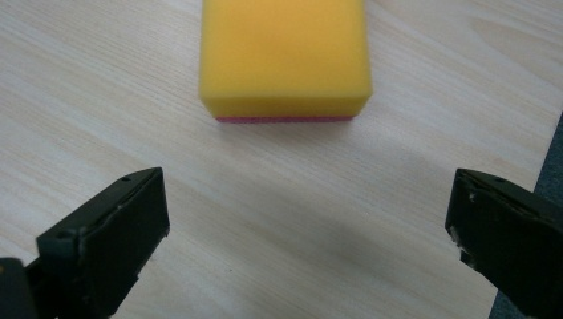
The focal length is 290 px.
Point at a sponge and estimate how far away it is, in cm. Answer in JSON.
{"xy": [284, 56], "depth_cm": 11.2}
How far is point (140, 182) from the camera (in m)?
0.077
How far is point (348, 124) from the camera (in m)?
0.143
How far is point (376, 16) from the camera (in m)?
0.154
